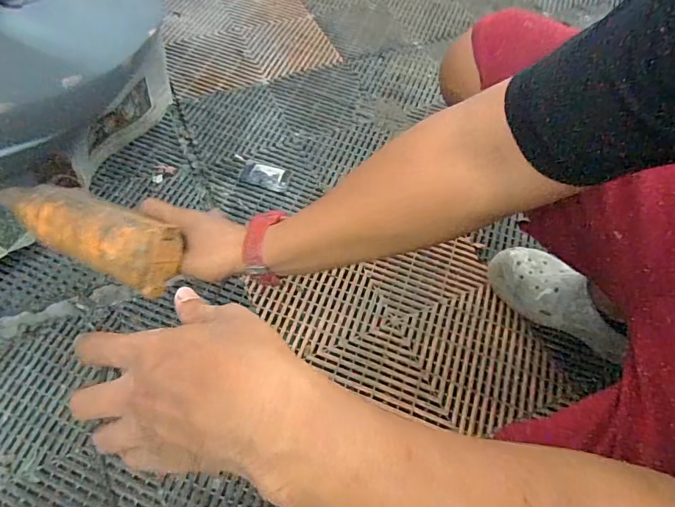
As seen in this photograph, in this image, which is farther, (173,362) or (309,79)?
(309,79)

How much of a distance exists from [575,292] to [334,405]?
598mm

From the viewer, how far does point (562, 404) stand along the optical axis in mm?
678

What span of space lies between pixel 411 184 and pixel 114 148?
709 mm

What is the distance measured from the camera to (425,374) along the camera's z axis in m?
0.674

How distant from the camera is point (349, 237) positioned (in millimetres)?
370

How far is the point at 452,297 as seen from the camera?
74.6 centimetres

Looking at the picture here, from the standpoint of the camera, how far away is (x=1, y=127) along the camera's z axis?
427 mm

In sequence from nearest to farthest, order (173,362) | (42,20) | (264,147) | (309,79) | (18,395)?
(173,362) → (42,20) → (18,395) → (264,147) → (309,79)

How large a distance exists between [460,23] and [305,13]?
408 millimetres

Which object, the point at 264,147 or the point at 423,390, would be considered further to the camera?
the point at 264,147

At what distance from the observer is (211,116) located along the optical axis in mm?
908

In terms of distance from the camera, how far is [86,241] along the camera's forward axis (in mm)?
393

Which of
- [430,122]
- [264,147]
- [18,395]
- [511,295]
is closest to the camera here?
[430,122]

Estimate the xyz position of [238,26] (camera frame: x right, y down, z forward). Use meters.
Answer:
(-0.249, -0.568, 1.067)

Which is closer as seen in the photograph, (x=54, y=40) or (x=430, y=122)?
(x=430, y=122)

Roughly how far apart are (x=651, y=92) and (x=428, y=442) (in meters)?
0.236

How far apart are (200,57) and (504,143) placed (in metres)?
0.909

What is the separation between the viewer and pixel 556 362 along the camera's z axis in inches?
27.97

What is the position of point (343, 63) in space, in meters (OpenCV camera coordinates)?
(0.011, -0.451, 1.035)

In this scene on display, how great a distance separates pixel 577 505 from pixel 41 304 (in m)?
0.751

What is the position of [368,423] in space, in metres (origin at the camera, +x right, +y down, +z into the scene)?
(0.013, 0.076, 0.197)

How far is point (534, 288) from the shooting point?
2.364ft
